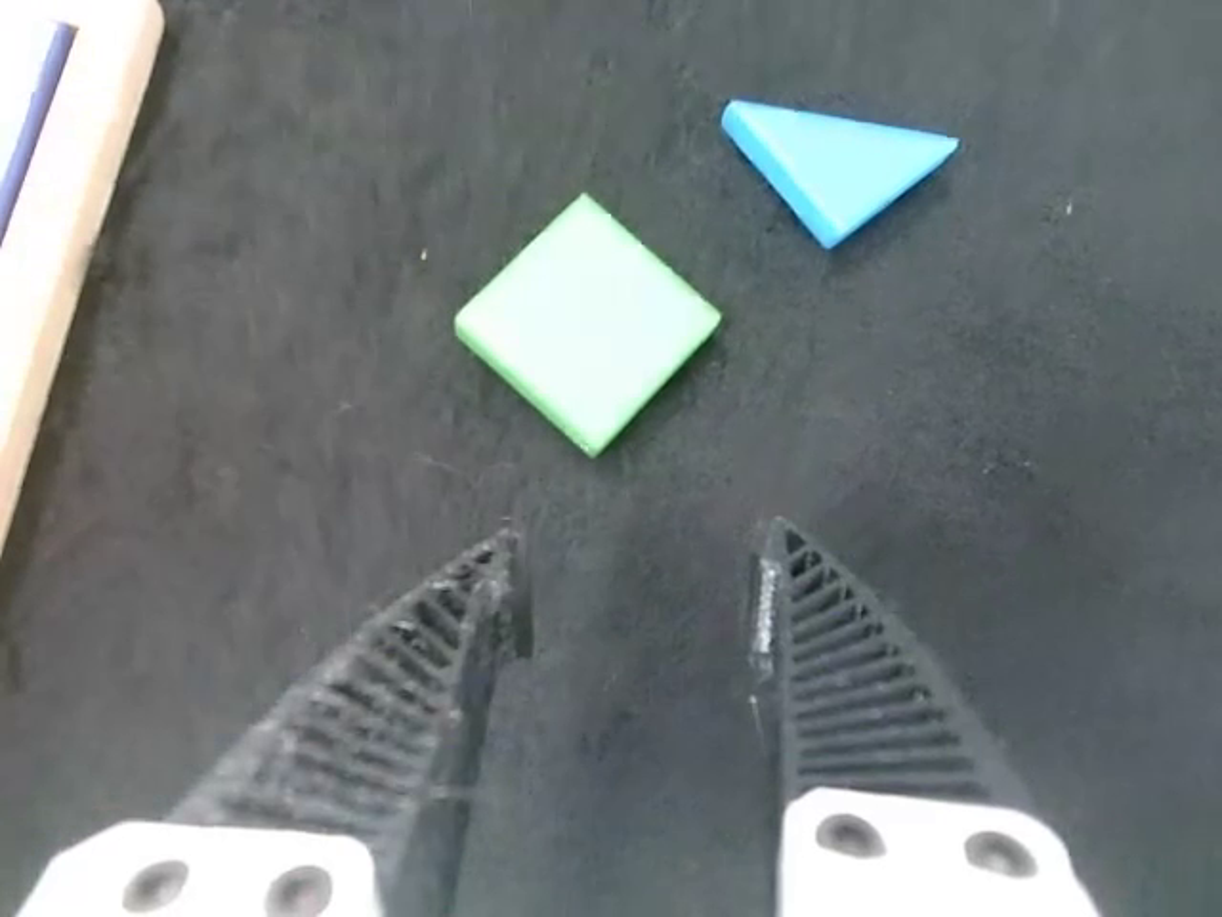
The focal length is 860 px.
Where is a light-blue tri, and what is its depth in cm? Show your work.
Location: (841, 157)
Edge pixels: (820, 244), (842, 118)
Size in the image = √((842 - 820)² + (244 - 118)²) = 128 px
Real size ≈ 2.5 cm
Depth = focal length · real size / size in the image = 860 · 2.5 / 128 = 16.8 cm
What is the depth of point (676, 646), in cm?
15.8
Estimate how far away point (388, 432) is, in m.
0.16
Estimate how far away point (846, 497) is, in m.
0.17
